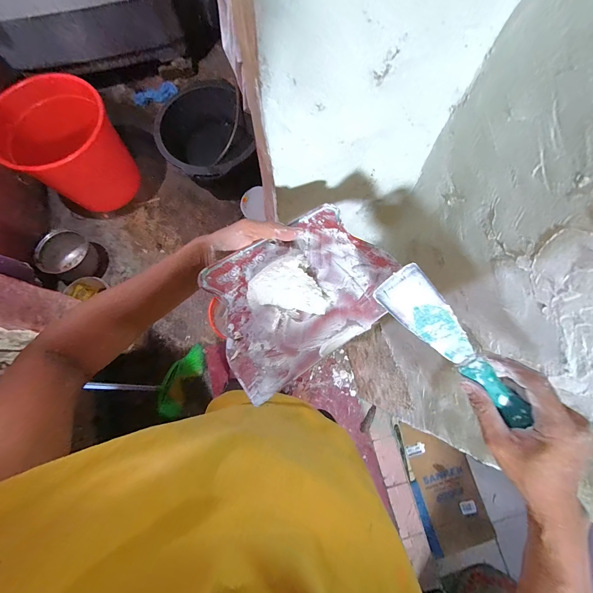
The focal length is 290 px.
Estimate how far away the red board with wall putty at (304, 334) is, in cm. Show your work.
Edge pixels: (231, 370), (392, 259)
True size across the line of sight ≈ 20.5 cm
Apparent size = √((392 - 231)² + (370 - 259)²) = 196 px
Depth = focal length · true size / apparent size = 290 · 20.5 / 196 = 30.3 cm
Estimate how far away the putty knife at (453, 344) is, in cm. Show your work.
Edge pixels: (392, 274), (517, 429)
True size across the line of sight ≈ 19.1 cm
Apparent size = √((517 - 392)² + (429 - 274)²) = 199 px
Depth = focal length · true size / apparent size = 290 · 19.1 / 199 = 27.8 cm
